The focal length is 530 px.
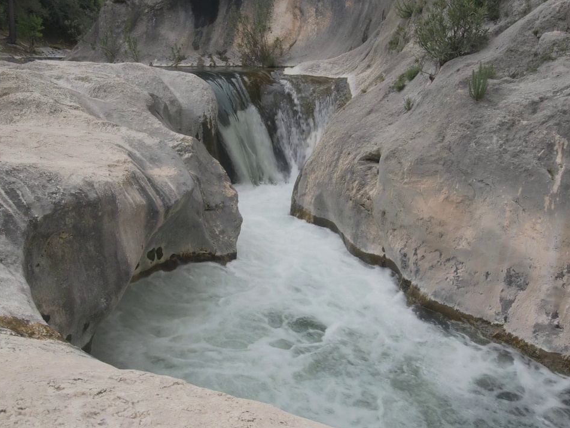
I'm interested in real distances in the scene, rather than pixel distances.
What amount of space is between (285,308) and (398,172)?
1.95m

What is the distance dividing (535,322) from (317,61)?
11941 millimetres

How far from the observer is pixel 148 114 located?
643 centimetres

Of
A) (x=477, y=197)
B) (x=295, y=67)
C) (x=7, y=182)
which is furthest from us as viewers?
(x=295, y=67)

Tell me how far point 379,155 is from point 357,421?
12.1ft

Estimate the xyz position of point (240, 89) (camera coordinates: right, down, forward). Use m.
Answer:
(-0.95, -2.68, 11.36)

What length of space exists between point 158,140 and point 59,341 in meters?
3.20

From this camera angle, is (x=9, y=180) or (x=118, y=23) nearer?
(x=9, y=180)

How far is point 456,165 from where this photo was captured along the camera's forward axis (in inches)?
211

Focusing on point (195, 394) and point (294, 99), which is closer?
point (195, 394)

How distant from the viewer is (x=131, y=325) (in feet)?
15.5

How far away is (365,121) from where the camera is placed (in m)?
7.38

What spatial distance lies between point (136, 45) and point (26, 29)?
9.54 m

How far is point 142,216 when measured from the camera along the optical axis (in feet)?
13.8

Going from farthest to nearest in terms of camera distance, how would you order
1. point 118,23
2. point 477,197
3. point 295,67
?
1. point 118,23
2. point 295,67
3. point 477,197

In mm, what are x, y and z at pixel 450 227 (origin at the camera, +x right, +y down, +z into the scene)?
(1647, 137, 5282)

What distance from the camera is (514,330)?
4634mm

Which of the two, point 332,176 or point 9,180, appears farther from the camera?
point 332,176

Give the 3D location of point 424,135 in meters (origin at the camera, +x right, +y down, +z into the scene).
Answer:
(1.52, -0.86, 5.79)

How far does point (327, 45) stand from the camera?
17.3 m

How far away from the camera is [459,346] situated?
470 centimetres

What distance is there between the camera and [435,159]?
551cm

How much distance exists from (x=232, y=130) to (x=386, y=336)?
254 inches
